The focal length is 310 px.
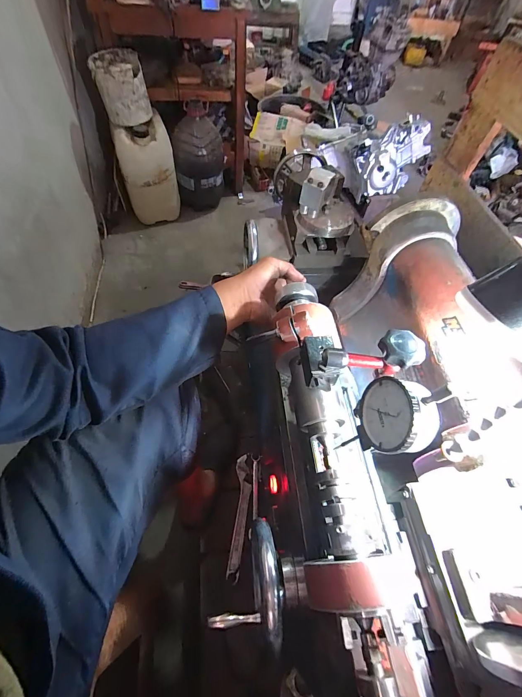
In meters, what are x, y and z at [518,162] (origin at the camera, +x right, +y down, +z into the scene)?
(1.618, -1.174, 1.995)

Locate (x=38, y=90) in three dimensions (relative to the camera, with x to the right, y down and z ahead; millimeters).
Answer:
(-874, -1013, 1187)

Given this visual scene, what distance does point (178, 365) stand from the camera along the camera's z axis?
15.19 inches

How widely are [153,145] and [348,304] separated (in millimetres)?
1274

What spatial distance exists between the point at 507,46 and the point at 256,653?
4.488 ft

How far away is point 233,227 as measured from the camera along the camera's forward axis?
1.605 metres

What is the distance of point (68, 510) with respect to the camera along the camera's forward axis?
35.0 centimetres

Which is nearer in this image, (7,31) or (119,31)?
(7,31)

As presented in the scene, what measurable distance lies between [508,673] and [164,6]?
1.886 meters

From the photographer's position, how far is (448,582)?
34.7 centimetres

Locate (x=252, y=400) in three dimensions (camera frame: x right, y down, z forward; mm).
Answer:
(-31, 167, 998)

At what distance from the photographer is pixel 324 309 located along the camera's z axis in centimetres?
37.8

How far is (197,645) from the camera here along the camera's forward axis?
2.455ft

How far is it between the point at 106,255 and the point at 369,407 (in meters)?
1.573

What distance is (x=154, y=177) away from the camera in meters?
1.439

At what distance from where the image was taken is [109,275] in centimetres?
141.5

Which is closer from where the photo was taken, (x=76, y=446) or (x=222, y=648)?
(x=76, y=446)

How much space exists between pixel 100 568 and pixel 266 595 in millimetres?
189

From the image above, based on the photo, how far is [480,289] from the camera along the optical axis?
0.264 meters

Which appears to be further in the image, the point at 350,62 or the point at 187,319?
the point at 350,62

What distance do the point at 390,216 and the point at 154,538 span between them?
3.368 ft

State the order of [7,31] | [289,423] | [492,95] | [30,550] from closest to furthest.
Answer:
[30,550], [289,423], [492,95], [7,31]

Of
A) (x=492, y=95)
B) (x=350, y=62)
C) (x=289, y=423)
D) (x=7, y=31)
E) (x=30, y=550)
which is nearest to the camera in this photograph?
(x=30, y=550)
